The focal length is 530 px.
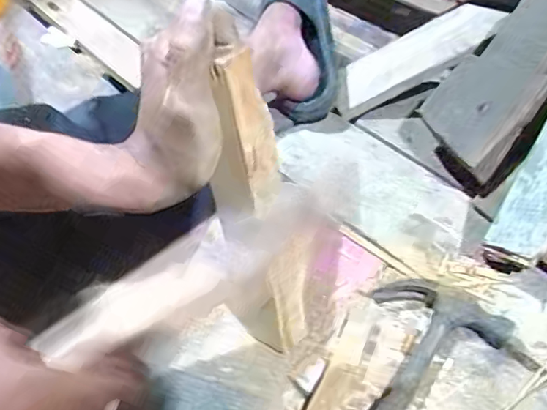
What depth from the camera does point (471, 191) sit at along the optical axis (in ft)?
2.12

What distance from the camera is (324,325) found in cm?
51.7

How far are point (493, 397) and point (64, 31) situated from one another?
0.83 meters

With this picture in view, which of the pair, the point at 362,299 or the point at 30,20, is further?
the point at 30,20

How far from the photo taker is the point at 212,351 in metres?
0.42

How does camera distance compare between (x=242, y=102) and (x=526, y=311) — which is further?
(x=526, y=311)

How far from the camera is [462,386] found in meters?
0.47

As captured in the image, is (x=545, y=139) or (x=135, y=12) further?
(x=135, y=12)

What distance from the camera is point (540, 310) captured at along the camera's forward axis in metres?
0.53

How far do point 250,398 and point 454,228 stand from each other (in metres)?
0.33

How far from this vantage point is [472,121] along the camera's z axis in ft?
2.21

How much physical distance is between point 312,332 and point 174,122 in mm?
297

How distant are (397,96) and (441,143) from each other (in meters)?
0.09

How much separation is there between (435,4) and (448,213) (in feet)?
1.52

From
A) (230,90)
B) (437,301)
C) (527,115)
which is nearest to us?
(230,90)

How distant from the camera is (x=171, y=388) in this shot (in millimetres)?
389

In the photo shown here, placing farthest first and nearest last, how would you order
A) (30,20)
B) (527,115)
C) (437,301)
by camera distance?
(30,20) → (527,115) → (437,301)

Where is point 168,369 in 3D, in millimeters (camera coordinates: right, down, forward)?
(-81, 127, 403)

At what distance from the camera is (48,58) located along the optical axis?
2.777 feet

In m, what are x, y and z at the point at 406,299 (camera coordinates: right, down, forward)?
(0.134, 0.095, 0.530)

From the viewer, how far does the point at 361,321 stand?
0.52 m

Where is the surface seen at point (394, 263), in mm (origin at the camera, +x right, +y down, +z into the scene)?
(129, 63, 567)

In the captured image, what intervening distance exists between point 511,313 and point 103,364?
42.1 cm
